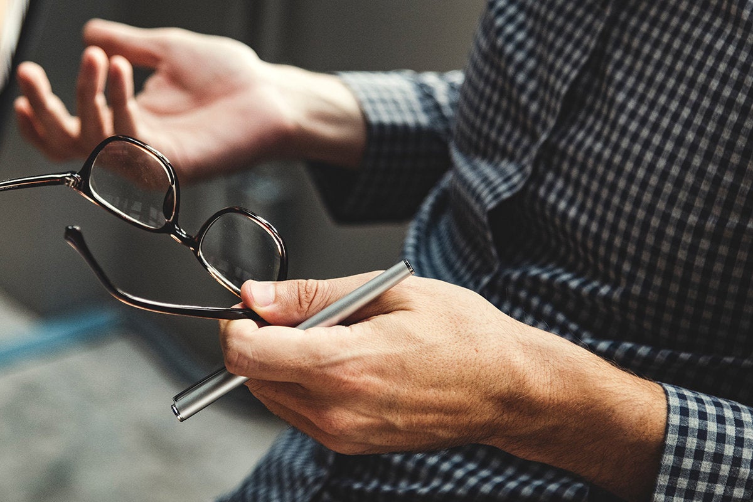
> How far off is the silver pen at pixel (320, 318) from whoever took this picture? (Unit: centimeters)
49.1
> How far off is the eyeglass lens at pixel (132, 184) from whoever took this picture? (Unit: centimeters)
55.3
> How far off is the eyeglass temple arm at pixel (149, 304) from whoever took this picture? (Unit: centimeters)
48.4
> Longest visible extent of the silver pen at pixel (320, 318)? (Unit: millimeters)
129
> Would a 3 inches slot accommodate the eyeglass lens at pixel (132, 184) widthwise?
yes
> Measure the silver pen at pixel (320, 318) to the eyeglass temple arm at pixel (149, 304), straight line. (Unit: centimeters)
8.0
